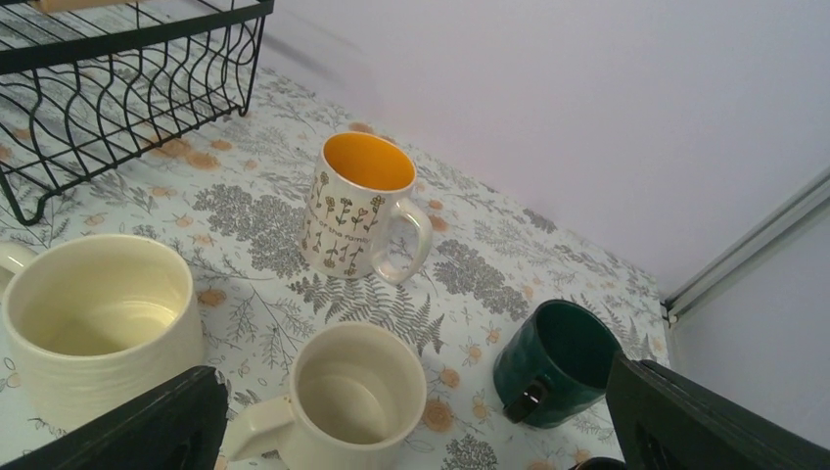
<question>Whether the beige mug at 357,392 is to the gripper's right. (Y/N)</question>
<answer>N</answer>
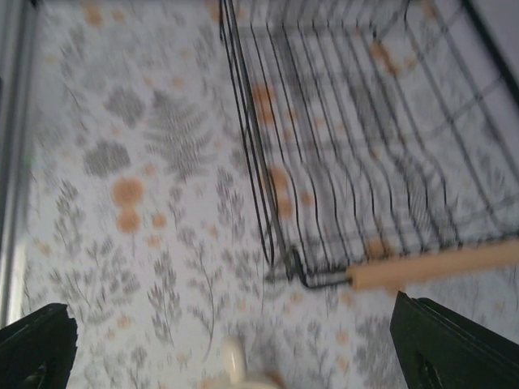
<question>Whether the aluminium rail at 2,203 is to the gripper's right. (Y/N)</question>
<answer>N</answer>
